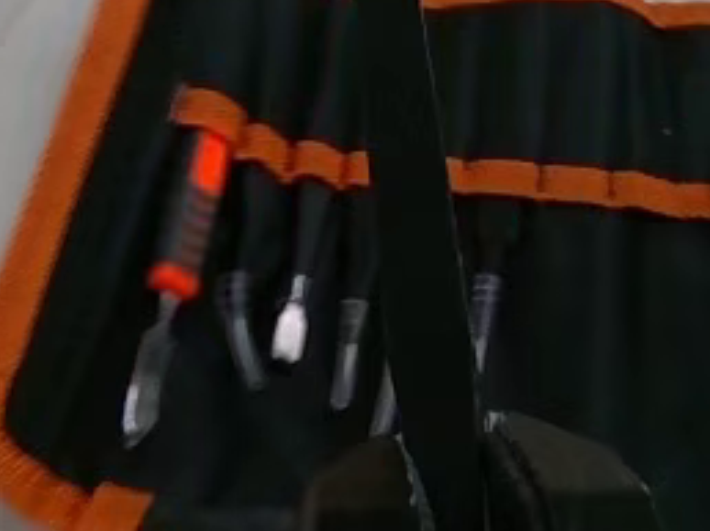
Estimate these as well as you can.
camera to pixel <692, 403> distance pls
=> Approximately 22.0 centimetres.
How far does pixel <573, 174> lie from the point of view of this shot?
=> Approximately 25.8 centimetres.
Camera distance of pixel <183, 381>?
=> Approximately 22.5 centimetres.
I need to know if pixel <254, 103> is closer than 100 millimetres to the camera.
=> No.
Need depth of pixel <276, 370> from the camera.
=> Approximately 23.0 centimetres.
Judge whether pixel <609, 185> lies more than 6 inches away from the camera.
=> Yes.
